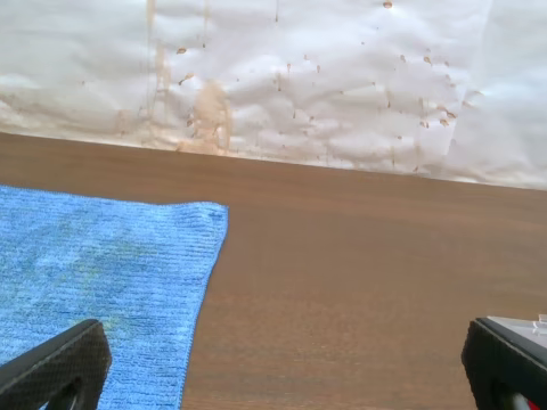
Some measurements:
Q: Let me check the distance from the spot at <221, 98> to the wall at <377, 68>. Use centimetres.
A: The distance is about 24.0 cm.
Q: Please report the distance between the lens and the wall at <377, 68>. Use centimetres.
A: 54.4 cm from the camera.
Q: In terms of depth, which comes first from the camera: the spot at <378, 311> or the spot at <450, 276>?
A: Going with the spot at <378, 311>.
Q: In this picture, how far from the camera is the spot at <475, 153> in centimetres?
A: Approximately 59.3 cm.
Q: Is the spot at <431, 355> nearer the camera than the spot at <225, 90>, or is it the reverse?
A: The spot at <431, 355> is closer to the camera.
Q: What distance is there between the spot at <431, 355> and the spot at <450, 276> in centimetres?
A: I'd say 12.1 cm.
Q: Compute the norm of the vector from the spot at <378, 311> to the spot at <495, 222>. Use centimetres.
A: Roughly 27.3 cm.
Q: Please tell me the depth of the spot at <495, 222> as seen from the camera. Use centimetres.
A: About 50.2 cm.
